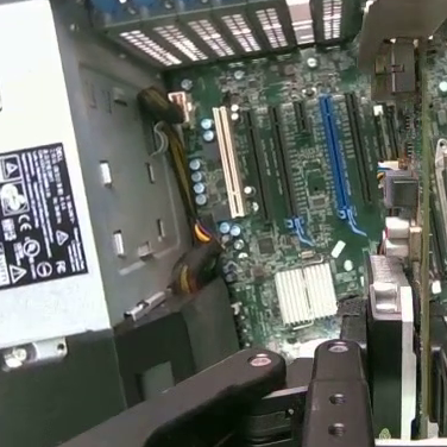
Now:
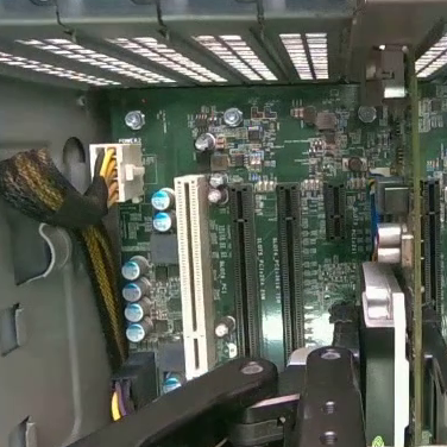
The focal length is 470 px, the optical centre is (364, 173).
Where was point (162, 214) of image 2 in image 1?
[207, 131]
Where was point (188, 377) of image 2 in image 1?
[233, 217]
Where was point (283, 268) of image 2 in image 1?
[278, 154]
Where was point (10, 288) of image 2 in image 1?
[145, 155]
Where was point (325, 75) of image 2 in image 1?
[285, 44]
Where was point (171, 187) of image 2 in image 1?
[211, 115]
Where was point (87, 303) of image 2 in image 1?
[174, 182]
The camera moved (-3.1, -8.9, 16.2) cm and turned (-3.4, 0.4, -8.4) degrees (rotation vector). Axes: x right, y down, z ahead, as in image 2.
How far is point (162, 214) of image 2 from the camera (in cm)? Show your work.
Match in image 1: (207, 131)
Lens distortion: small
Without the rotation = (207, 131) rotated by (3.4, -0.4, 8.4) degrees = (212, 80)
Parallax in y = 80 - 214 = -134 px
Pixels from centre = 80 - 173 = -93 px
Depth = (focal length * move down - pixels from centre * move ahead) / parallax = (470 * (-8.9) - (-93) * 16.2) / (-134) = (-4183 - (-1506.6)) / (-134) = -2676.4 / (-134) = 20.0 cm
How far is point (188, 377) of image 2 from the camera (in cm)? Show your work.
Match in image 1: (233, 217)
Lens distortion: small
Without the rotation = (233, 217) rotated by (3.4, -0.4, 8.4) degrees = (227, 169)
Parallax in y = 169 - 377 = -208 px
Pixels from centre = 169 - 173 = -4 px
Depth = (focal length * move down - pixels from centre * move ahead) / parallax = (470 * (-8.9) - (-4) * 16.2) / (-208) = (-4183 - (-64.8)) / (-208) = -4118.2 / (-208) = 19.8 cm
